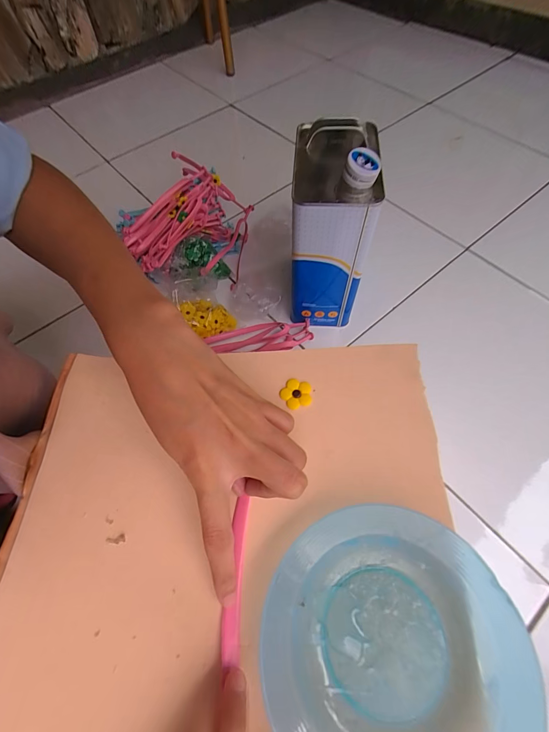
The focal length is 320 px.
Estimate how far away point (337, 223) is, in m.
0.415
